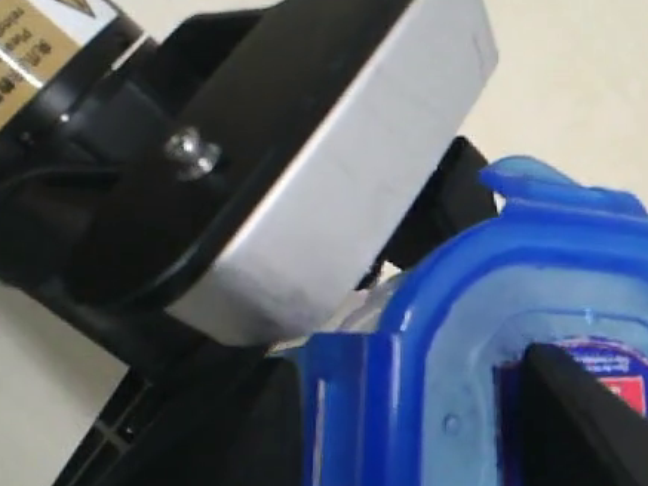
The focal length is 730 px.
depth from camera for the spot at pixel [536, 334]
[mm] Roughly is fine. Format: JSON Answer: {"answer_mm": 126}
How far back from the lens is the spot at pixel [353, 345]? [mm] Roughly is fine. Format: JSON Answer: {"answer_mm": 116}
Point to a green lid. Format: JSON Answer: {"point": null}
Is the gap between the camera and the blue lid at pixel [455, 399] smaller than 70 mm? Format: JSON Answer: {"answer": false}
